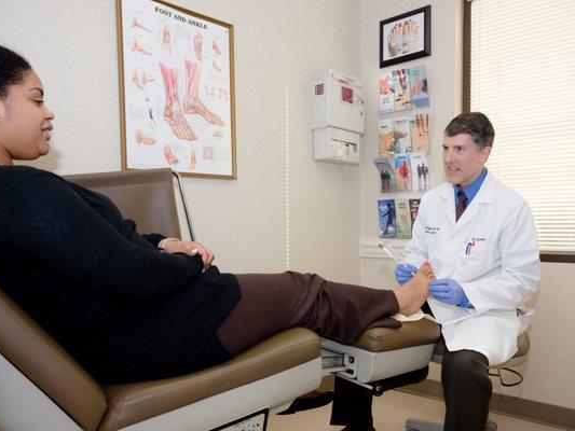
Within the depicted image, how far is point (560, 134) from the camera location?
2171 millimetres

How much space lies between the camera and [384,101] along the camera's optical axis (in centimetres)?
263

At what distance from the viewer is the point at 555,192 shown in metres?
2.19

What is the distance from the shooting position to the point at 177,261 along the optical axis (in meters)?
1.07

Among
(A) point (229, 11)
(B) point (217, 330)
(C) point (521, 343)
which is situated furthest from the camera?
(A) point (229, 11)

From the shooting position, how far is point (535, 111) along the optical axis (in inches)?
88.2

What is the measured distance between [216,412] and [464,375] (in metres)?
0.75

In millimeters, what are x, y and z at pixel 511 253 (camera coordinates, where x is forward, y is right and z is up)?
(1592, 790, -135)

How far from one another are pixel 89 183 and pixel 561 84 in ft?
7.02

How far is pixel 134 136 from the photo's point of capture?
5.67ft

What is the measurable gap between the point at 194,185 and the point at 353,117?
1077mm

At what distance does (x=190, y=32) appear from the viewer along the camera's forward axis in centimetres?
190

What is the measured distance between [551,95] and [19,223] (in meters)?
2.31

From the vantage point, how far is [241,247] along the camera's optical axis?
2.11 meters

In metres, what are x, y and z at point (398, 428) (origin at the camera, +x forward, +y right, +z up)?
(2.03, 0.50, -0.95)

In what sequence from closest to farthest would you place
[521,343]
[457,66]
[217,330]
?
[217,330]
[521,343]
[457,66]

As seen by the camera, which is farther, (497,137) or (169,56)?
(497,137)

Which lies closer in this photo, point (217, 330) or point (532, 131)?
point (217, 330)

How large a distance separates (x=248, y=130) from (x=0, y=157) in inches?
49.5

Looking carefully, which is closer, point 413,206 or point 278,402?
point 278,402

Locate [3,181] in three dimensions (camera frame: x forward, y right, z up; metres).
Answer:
(0.86, -0.53, 0.06)

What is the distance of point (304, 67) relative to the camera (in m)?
2.43

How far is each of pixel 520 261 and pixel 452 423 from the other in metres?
0.61
